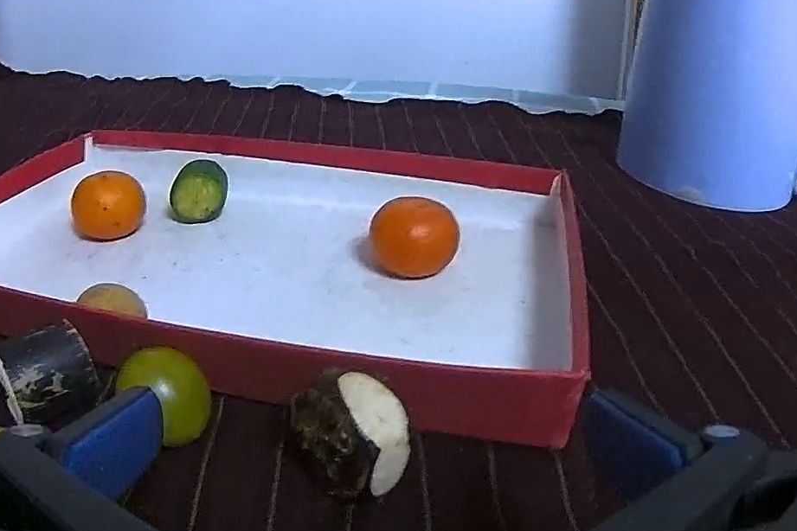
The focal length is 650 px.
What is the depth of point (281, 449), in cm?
20.3
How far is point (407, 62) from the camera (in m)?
0.918
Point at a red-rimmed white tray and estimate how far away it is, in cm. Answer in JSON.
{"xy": [271, 292], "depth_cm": 28.9}
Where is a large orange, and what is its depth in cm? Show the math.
Pixel: (415, 234)
Endpoints: (369, 237), (459, 237)
Size in the image = 459 - 369 = 90 px
True size ~ 4.2 cm
Depth = focal length * true size / size in the image = 650 * 4.2 / 90 = 30.3 cm
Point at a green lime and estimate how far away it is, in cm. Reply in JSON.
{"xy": [165, 371], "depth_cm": 19.6}
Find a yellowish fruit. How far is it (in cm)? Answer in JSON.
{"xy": [107, 297], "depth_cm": 23.6}
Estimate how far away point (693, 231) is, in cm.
36.2
